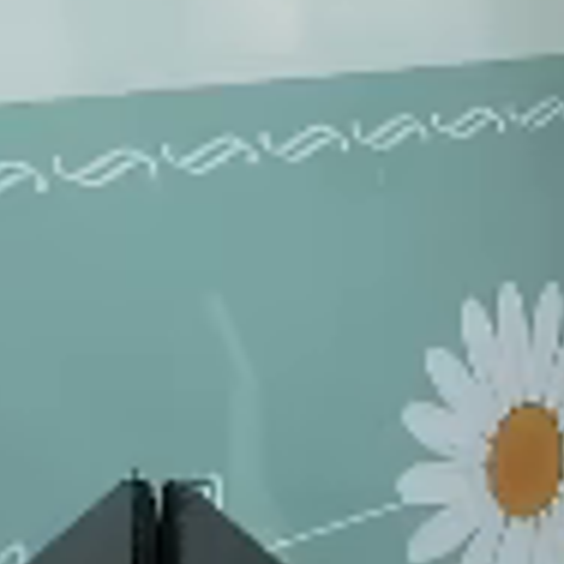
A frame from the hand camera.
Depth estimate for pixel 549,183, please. 48.3 centimeters
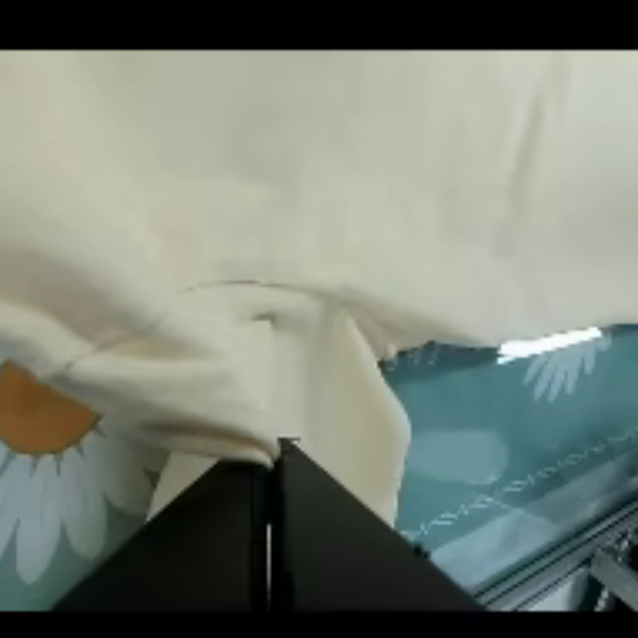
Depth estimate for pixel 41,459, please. 21.7 centimeters
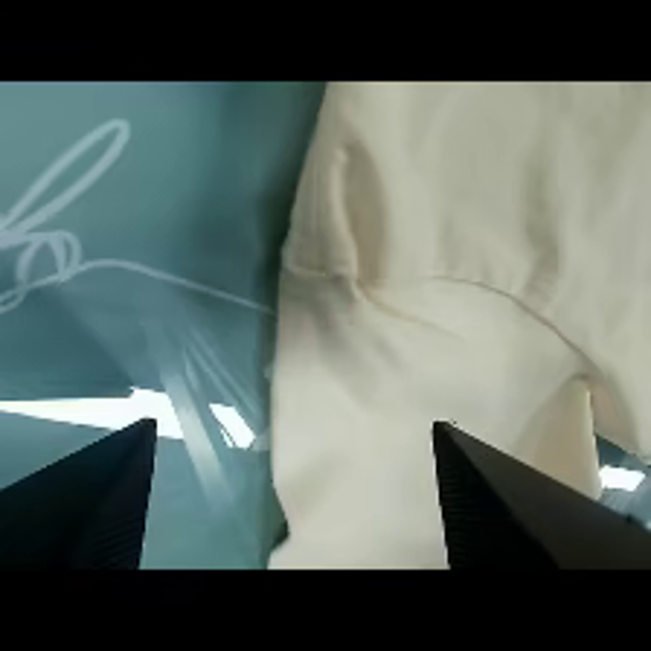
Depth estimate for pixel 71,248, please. 14.8 centimeters
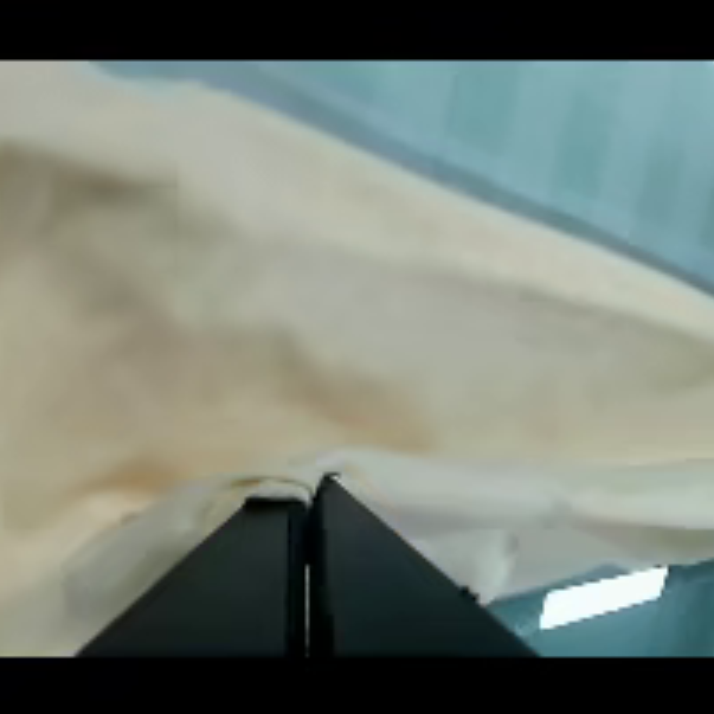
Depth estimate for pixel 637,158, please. 42.3 centimeters
